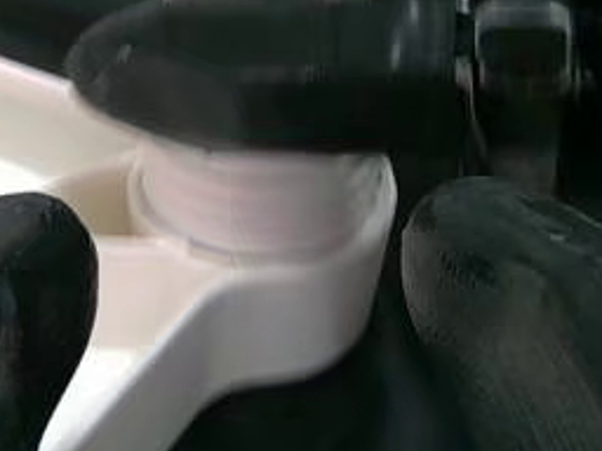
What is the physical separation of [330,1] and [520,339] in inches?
2.96

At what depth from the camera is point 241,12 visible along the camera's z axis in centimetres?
14.4

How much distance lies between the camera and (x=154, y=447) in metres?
0.176

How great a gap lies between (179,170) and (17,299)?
9.3cm

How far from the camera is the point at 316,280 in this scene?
18.3 cm

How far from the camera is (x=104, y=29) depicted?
16.0 cm

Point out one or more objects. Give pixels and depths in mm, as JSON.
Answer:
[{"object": "corner socket", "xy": [262, 240], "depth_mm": 174}]

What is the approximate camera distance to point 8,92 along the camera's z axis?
20.1 centimetres

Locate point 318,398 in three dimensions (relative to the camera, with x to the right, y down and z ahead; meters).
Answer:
(0.003, 0.035, 0.201)

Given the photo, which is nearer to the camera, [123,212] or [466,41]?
[466,41]

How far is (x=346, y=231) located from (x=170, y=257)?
0.033 metres

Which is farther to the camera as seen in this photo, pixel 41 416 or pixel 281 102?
pixel 281 102

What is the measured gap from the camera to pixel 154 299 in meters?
0.177

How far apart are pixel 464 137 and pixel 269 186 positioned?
0.039 meters

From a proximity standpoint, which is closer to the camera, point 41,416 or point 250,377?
point 41,416

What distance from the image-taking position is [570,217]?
0.086m

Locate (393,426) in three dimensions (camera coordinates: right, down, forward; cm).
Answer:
(1.8, 3.9, 19.7)

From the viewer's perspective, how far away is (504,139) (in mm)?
136
